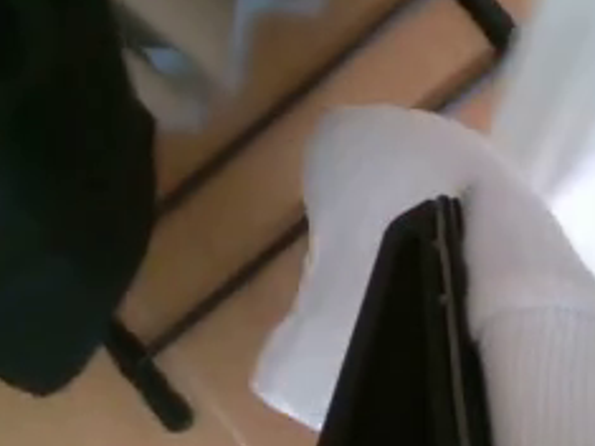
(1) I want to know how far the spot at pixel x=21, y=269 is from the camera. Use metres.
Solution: 0.463
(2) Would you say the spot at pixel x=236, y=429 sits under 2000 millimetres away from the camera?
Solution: yep
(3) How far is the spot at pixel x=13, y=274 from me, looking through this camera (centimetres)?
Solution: 46.1
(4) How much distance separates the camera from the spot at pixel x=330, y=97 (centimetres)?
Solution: 130.0
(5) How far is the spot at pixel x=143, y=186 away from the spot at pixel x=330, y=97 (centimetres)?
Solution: 72.3
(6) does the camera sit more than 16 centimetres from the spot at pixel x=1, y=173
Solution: yep
